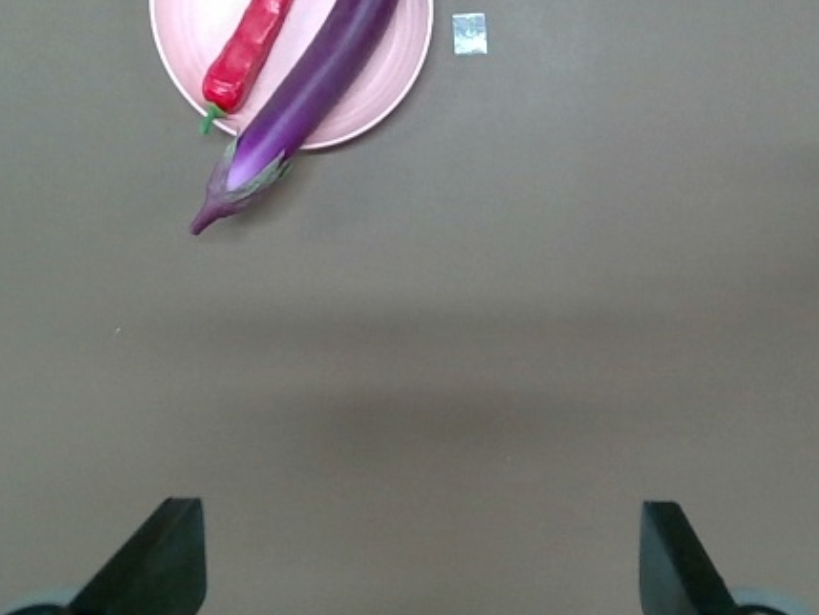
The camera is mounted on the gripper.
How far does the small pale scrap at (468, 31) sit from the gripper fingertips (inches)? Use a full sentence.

The separation between the fingertips and the small pale scrap at (468, 31) measures 17.5 inches.

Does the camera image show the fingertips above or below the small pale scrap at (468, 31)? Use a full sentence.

The fingertips appear below the small pale scrap at (468, 31) in the camera image.

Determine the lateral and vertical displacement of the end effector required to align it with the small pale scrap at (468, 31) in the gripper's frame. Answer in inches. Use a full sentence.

To center the small pale scrap at (468, 31) on the tool axis, the gripper moves 0.3 inches to the right and 7.1 inches up.

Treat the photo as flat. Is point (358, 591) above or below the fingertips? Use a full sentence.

Point (358, 591) appears below the fingertips in the photo.

